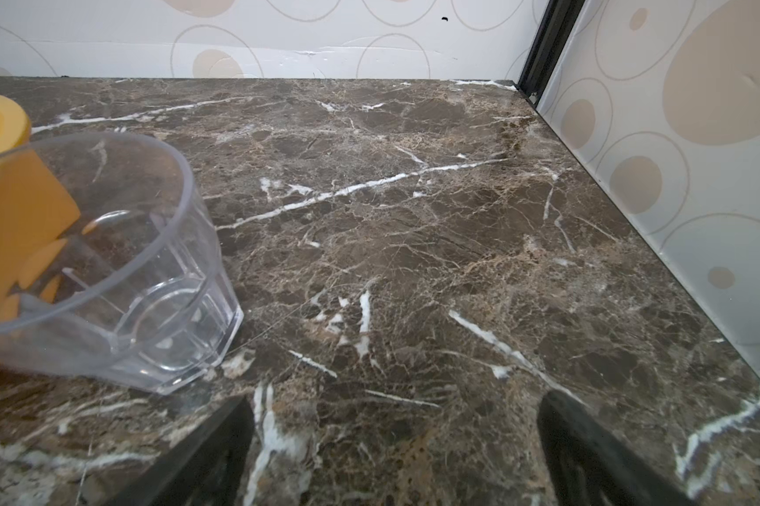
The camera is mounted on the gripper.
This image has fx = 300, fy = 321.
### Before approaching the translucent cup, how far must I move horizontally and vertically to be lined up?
left 0.089 m; up 0.035 m

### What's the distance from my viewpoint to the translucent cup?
0.087 m

